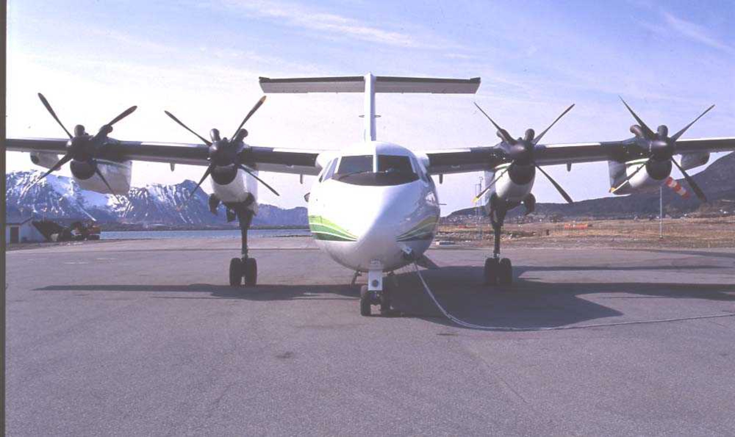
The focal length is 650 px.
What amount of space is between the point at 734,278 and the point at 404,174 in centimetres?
1262

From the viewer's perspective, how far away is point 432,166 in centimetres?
1852

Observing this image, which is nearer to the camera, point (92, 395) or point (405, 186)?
point (92, 395)

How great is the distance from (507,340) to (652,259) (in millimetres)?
21154

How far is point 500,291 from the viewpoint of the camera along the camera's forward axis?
1614 cm

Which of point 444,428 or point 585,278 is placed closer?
point 444,428

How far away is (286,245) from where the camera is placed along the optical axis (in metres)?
48.2

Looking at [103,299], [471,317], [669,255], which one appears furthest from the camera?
[669,255]

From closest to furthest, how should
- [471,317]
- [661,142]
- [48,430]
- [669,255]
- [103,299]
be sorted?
[48,430], [471,317], [103,299], [661,142], [669,255]

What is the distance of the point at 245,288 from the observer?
55.5ft

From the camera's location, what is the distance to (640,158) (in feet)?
58.2

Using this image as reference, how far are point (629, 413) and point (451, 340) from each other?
143 inches

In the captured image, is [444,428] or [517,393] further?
[517,393]

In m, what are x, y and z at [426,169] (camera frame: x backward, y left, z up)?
(-14.67, -1.34, 1.12)

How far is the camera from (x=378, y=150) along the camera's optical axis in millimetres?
12500

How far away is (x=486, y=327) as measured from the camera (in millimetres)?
10156

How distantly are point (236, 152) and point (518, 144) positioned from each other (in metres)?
7.32

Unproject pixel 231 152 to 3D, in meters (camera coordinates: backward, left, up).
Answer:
(-16.77, 3.51, 1.71)

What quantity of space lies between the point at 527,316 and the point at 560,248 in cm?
2920

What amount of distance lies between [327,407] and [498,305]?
310 inches

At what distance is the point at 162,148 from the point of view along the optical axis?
17.7 m

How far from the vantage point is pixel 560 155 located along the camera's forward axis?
59.1 feet

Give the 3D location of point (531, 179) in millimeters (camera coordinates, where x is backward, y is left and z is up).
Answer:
(-17281, -4374, 1055)
